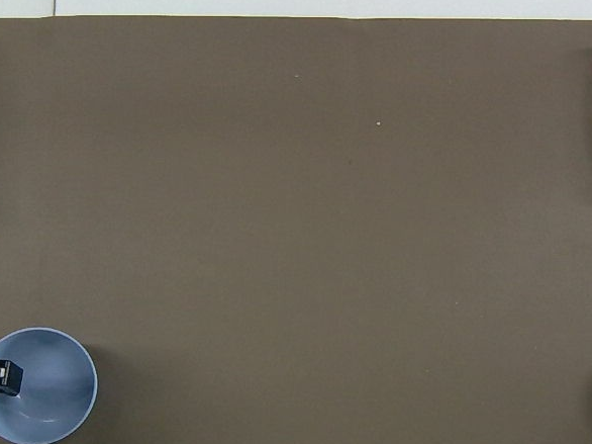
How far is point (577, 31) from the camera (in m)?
0.894
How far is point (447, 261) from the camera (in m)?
0.868
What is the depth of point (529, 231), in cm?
87.2
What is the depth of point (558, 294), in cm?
86.0
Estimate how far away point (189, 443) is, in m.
0.844
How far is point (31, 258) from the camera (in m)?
0.864
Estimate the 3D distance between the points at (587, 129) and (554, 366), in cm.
30.6
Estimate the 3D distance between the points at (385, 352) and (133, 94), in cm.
46.2
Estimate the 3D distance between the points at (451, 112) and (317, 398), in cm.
40.2
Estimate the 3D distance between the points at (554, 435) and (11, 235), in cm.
71.8
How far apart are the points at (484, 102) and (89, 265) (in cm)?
54.2
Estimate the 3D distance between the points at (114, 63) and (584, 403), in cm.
73.3
